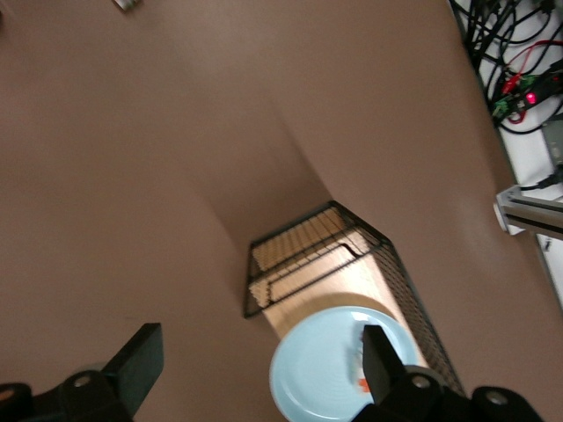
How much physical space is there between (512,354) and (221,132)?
0.665 meters

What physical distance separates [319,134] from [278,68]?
0.119m

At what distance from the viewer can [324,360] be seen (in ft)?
1.431

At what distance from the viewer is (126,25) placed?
49.5 centimetres

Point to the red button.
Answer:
(362,384)

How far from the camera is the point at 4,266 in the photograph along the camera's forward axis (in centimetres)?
54.8

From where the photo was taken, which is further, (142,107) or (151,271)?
(151,271)

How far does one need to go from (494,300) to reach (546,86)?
367mm

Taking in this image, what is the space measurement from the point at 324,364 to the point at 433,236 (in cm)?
29.5

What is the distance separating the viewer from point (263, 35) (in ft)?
1.670

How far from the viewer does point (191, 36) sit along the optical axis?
503mm

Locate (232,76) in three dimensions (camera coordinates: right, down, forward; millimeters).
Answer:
(-78, -211, 517)

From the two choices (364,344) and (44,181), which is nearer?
(364,344)

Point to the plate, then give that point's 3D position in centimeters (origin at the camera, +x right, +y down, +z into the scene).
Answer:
(320, 374), at (4.7, 20.6, 43.9)

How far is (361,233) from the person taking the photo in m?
0.387

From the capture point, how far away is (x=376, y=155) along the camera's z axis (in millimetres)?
552

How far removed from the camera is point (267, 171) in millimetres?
546

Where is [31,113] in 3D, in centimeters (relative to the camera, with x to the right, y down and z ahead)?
(-38.1, -15.2, 50.9)

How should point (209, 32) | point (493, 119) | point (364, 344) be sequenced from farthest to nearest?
point (493, 119)
point (209, 32)
point (364, 344)
